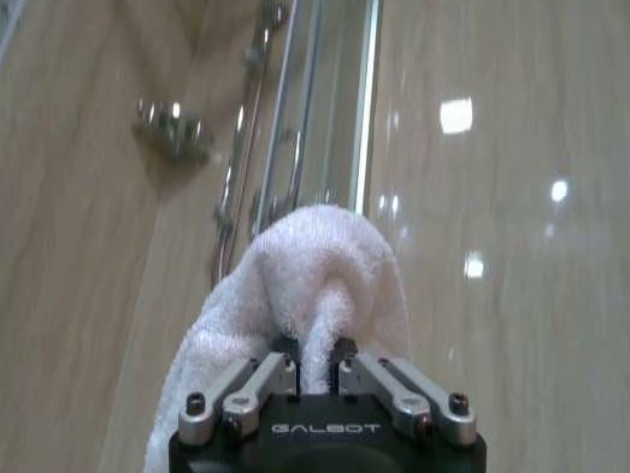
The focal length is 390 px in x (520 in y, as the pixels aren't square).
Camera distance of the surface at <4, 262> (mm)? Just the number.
885

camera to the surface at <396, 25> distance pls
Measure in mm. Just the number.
1170

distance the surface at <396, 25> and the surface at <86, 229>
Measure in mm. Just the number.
1020

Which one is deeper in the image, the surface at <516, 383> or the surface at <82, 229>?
surface at <82, 229>

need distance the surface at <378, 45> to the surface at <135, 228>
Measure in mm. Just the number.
879

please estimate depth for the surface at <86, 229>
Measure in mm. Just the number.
1089

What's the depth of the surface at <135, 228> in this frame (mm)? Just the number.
1237

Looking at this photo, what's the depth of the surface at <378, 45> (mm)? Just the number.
1167

